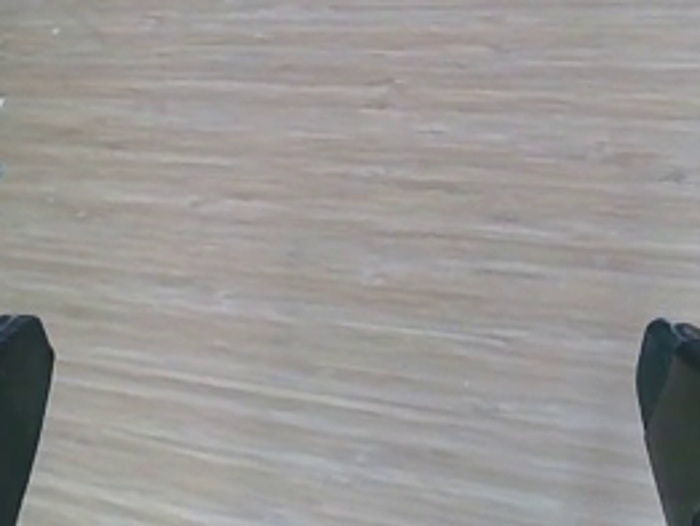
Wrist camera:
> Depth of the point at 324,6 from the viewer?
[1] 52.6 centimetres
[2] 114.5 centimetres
[1]
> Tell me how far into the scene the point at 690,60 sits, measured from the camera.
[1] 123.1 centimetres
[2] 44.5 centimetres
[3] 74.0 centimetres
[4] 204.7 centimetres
[2]
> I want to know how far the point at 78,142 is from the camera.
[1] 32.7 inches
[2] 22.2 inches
[2]
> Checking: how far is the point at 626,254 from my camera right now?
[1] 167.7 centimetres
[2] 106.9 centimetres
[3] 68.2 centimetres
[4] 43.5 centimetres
[4]
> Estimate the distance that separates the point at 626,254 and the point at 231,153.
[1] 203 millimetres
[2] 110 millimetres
[1]
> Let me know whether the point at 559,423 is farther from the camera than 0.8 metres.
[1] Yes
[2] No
[2]
